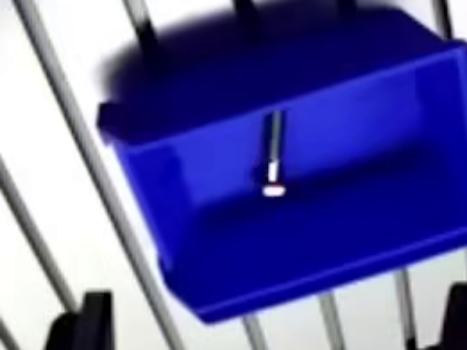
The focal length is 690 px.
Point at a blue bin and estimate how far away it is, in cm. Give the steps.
Position in the image: (374, 249)
Edges: (272, 44), (345, 283)
Apparent size = √((345 − 272)² + (283 − 44)²) = 250 px
Real size ≈ 11.9 cm
Distance from the camera = focal length × real size ÷ apparent size = 690 × 11.9 ÷ 250 = 32.8 cm
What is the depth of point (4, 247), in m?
0.39
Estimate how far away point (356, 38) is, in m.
0.30
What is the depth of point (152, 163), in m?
0.34
